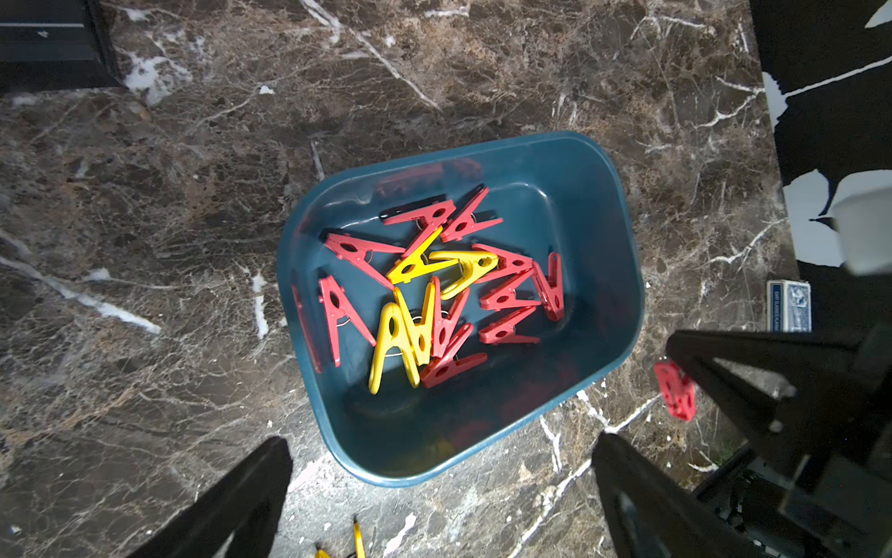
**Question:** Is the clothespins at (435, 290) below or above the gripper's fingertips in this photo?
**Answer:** Above

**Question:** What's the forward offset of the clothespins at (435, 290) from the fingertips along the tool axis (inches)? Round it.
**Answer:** 6

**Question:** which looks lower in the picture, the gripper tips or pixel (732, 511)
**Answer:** Pixel (732, 511)

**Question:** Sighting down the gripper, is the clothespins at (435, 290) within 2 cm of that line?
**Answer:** No

